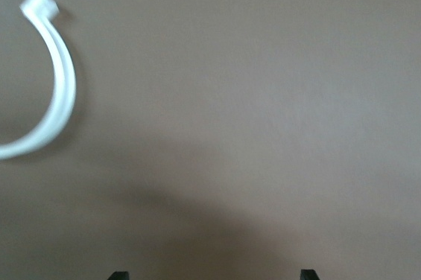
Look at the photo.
1. Does the white curved strip at (57, 98) lie on the left-hand or right-hand side of the gripper? Reply in plain English.
left
2. Gripper vs the white curved strip at (57, 98) in the camera picture: move up or move down to point straight at it? Reply in plain English.
Up, in the image.
3. Along the gripper's pointing direction, would the white curved strip at (57, 98) lie beyond a 20cm advance?
no
